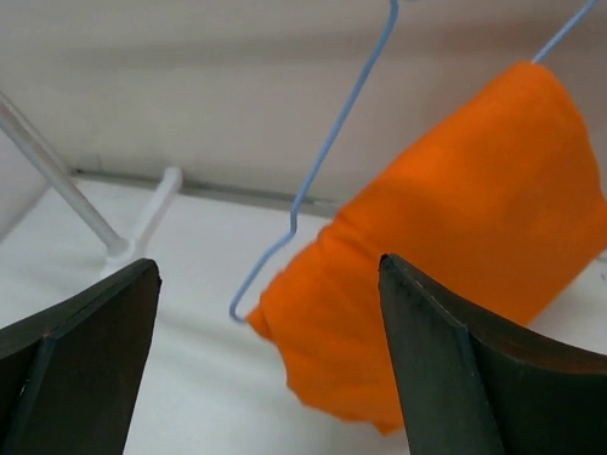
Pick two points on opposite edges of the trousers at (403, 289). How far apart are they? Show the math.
Actual span ≈ 28.1 cm
Edges: (288, 384), (588, 137)
Apparent span = √((588 - 288)² + (384 - 137)²) = 389 px
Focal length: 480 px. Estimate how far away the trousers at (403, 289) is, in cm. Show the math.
Depth = focal length · actual span / apparent span = 480 · 28.1 / 389 = 34.7 cm
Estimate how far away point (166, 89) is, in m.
0.70
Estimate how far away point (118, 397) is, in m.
0.11
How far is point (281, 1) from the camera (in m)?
0.51
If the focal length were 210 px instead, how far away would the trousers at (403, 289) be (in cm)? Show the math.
Depth = focal length · actual span / apparent span = 210 · 28.1 / 389 = 15.2 cm
